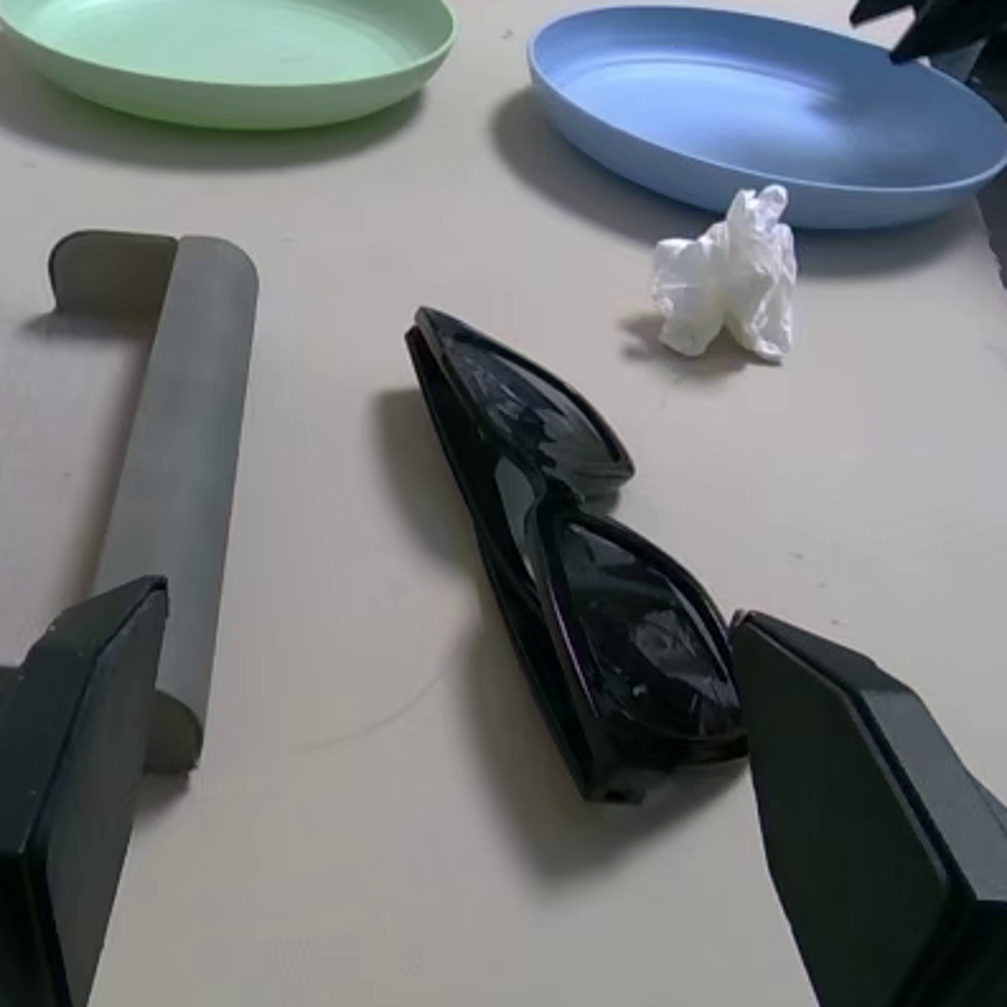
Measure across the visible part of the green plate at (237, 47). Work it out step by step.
Physical span ~ 17.6 cm
Edge pixels: (19, 47), (448, 47)
Apparent span = 448 - 19 = 429 px
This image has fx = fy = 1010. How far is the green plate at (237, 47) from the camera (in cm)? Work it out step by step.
Depth = focal length * physical span / apparent span = 1010 * 17.6 / 429 = 41.4 cm
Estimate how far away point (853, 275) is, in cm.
35.5
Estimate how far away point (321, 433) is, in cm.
26.4
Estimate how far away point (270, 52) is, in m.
0.447
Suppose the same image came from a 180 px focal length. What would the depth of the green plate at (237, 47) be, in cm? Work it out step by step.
Depth = focal length * physical span / apparent span = 180 * 17.6 / 429 = 7.4 cm
